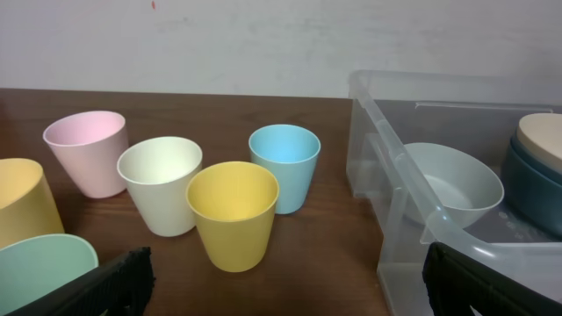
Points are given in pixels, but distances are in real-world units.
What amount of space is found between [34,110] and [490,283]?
2.218ft

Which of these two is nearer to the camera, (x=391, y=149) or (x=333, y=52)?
(x=391, y=149)

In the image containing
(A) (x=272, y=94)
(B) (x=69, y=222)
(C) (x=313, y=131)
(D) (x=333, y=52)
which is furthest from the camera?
(A) (x=272, y=94)

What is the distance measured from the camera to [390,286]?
0.810 ft

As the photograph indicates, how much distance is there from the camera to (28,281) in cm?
19.9

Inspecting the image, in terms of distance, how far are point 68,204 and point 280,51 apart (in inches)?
16.64

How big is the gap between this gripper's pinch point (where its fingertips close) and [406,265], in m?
0.152

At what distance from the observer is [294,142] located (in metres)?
0.338

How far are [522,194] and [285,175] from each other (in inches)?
10.68

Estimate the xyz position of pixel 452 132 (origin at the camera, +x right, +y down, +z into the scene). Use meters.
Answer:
(0.230, -0.036, 0.384)

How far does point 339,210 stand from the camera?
0.344 meters

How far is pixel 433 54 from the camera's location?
0.566m

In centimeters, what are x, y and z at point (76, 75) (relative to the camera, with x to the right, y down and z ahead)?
(-41.4, -16.8, 56.6)

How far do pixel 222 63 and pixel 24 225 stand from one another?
426 mm

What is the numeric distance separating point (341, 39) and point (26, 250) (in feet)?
1.765

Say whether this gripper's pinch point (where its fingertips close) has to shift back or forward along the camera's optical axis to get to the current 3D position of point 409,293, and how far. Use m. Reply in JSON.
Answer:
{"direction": "forward", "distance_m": 0.110}

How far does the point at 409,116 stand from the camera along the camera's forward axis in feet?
1.214

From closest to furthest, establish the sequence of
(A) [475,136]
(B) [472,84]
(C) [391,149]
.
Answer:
(C) [391,149] → (B) [472,84] → (A) [475,136]

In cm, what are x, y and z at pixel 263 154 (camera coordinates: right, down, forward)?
(-2.2, -0.6, 33.5)

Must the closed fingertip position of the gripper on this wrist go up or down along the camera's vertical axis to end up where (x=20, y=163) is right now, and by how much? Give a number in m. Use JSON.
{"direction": "up", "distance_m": 0.029}

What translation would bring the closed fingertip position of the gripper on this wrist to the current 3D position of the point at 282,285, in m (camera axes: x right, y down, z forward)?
(0.000, 0.083, 0.166)

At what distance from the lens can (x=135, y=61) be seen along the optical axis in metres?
0.555

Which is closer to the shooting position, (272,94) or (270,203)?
(270,203)

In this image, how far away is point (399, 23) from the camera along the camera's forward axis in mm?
530

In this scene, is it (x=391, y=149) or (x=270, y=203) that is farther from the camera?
(x=270, y=203)

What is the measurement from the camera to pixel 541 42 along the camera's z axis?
0.559 metres

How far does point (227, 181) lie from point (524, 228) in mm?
339
